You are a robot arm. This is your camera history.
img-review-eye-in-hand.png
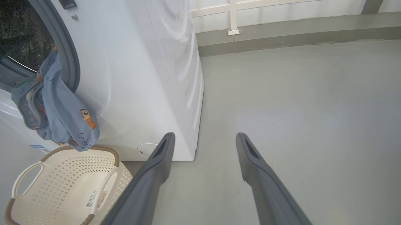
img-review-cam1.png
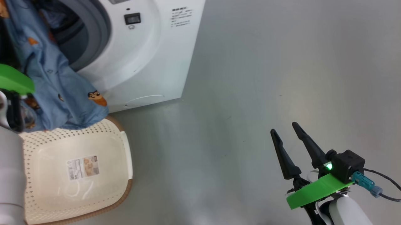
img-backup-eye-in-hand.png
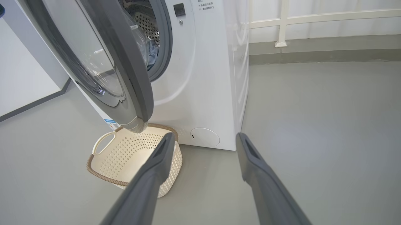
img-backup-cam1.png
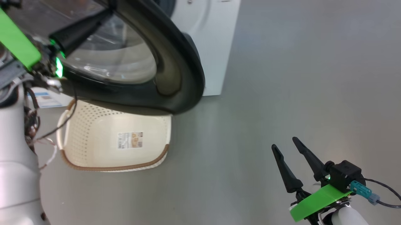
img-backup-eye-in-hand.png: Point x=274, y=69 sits 91 centimeters from the camera.
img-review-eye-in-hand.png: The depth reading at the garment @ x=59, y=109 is 31 centimeters.
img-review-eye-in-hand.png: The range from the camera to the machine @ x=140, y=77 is 26 centimeters.
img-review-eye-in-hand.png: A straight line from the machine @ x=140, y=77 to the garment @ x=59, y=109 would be 21 centimeters long.
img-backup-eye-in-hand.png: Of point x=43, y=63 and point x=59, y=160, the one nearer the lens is point x=59, y=160.
